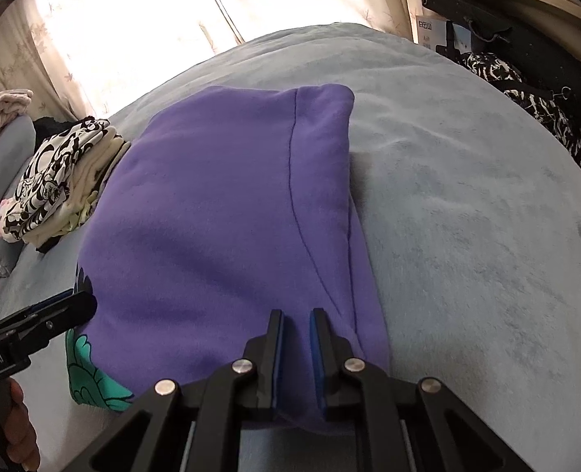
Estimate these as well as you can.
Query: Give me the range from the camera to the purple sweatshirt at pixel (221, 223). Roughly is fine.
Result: 13 centimetres from the camera.
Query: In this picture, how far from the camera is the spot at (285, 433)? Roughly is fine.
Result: Its depth is about 11 centimetres.
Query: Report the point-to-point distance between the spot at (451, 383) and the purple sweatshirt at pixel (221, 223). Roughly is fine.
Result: I get 16 centimetres.
